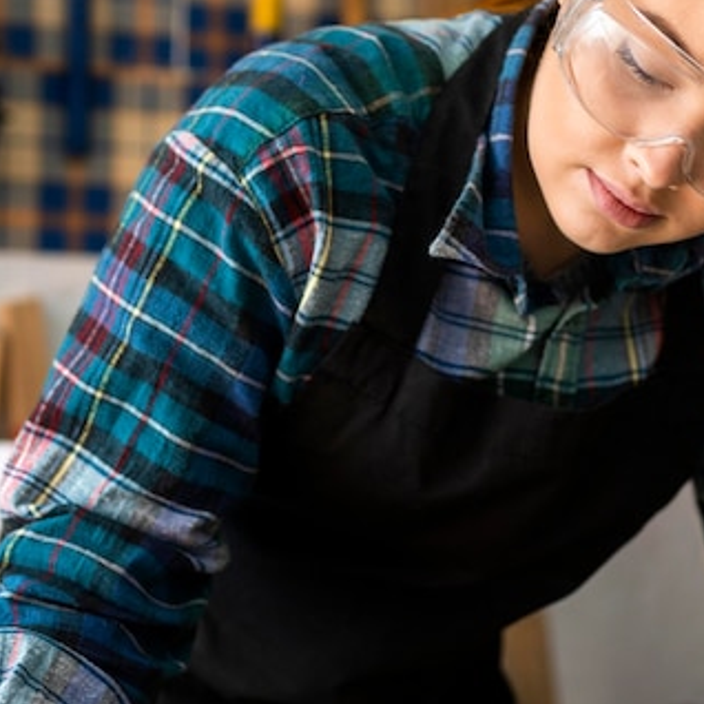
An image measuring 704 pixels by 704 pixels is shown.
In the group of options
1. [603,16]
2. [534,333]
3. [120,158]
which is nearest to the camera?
[603,16]

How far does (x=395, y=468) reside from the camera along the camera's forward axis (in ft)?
4.75

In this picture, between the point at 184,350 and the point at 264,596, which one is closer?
the point at 184,350

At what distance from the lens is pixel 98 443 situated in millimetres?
1229

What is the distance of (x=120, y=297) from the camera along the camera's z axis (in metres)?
1.29

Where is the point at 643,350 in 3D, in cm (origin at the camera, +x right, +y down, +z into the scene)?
(26, 0, 154)

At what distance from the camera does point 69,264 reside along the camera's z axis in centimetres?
285

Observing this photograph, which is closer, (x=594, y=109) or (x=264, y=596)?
(x=594, y=109)

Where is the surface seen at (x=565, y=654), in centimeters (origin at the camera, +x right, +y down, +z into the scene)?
(41, 57, 321)

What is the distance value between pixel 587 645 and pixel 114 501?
2164 millimetres

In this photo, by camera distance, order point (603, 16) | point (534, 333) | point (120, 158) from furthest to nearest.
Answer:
point (120, 158)
point (534, 333)
point (603, 16)

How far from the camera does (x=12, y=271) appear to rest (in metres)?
2.80

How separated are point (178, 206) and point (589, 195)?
1.03 ft

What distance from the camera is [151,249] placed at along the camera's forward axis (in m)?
1.29

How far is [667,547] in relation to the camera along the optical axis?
3288mm

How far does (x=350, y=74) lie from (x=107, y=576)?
1.58ft

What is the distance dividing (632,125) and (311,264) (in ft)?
0.89

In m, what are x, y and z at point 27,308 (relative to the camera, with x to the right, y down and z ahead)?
(-0.52, -0.07, 2.75)

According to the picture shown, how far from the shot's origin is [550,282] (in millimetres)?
1474

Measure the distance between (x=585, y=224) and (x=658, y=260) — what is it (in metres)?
0.20

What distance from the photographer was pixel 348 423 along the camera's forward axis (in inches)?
55.9

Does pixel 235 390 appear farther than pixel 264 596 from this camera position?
No

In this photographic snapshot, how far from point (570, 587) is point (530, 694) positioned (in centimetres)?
121
